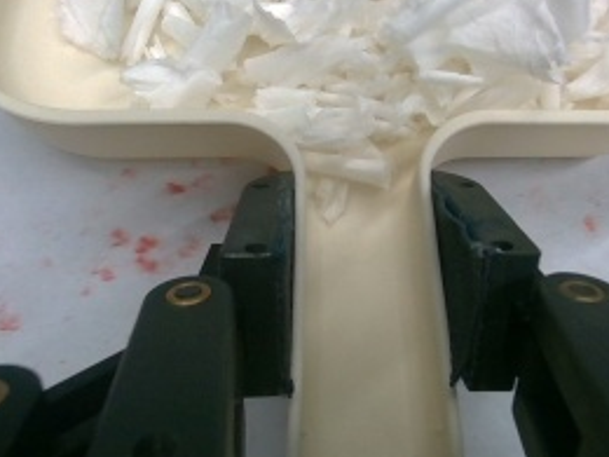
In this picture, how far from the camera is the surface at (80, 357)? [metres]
0.115
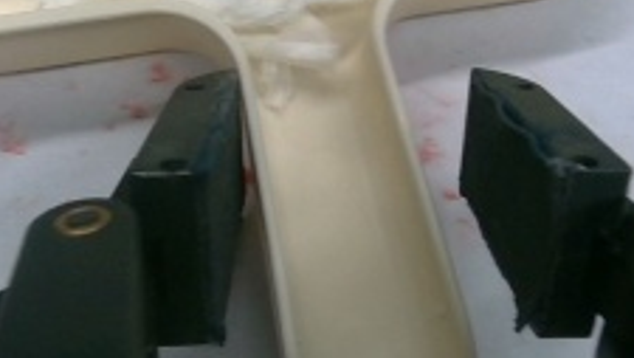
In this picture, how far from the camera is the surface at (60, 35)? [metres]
0.099
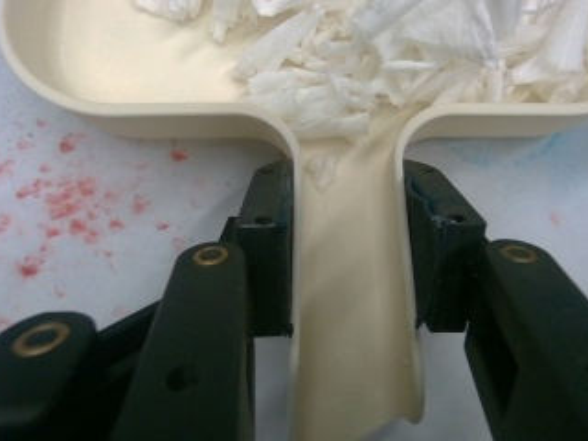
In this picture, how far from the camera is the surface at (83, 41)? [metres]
0.116
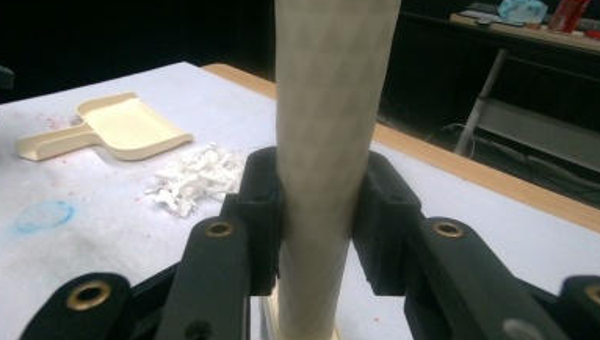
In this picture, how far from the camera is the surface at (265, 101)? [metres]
0.605
